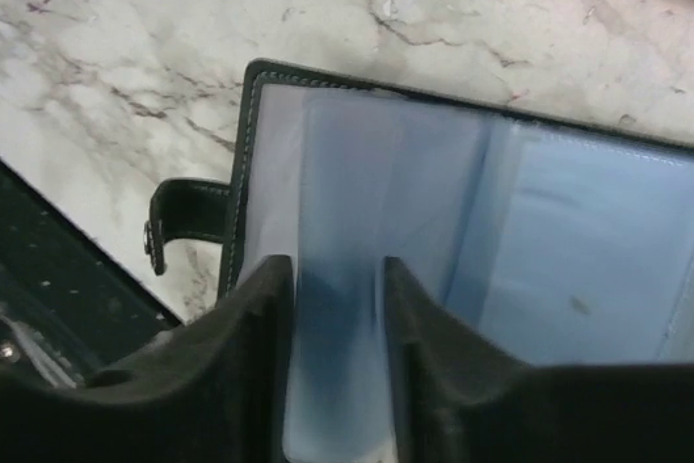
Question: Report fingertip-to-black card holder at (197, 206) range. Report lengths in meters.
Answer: 0.094

